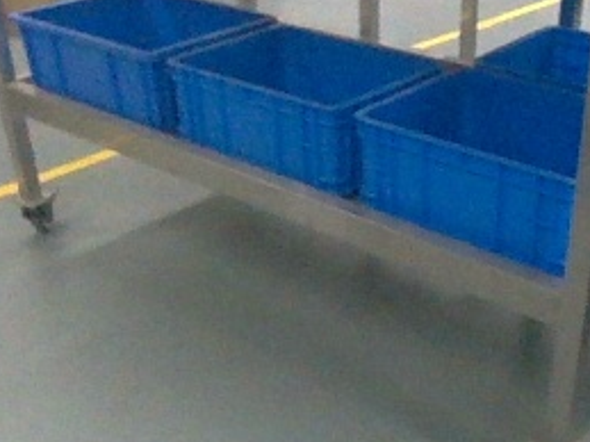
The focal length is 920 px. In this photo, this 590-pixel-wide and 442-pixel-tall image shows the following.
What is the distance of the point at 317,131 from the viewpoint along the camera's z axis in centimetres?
156.0

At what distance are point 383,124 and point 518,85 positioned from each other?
0.327m

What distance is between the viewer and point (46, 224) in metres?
2.399

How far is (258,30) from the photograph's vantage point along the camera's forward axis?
1968 millimetres

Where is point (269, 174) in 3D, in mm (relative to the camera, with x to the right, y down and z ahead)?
(-41, -82, 1679)

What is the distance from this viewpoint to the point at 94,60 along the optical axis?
195.6 cm

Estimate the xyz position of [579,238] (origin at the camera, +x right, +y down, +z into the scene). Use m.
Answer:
(0.385, 0.022, 1.215)

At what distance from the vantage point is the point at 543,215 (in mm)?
1298

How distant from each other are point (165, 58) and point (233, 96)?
0.676 ft

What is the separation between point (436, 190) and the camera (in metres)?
1.431

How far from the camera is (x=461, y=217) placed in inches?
55.70

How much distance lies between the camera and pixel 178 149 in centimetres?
180.9

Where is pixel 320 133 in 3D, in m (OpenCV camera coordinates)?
(0.045, -0.145, 1.557)

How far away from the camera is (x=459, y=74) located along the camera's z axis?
169.0cm

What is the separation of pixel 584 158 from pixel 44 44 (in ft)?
4.272
